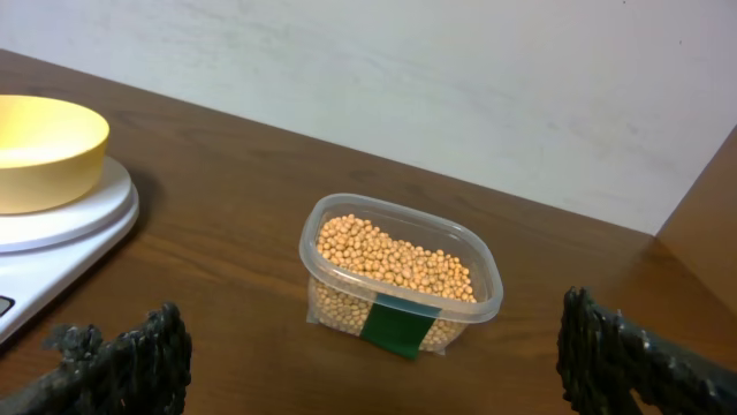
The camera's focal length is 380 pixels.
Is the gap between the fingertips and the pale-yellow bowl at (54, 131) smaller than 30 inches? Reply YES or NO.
YES
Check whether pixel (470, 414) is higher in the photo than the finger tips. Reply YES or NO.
NO
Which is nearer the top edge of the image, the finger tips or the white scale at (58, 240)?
the white scale at (58, 240)
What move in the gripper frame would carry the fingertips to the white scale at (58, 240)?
left: 8.6 inches; down: 2.4 inches; forward: 6.1 inches
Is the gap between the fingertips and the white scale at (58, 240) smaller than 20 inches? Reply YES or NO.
YES
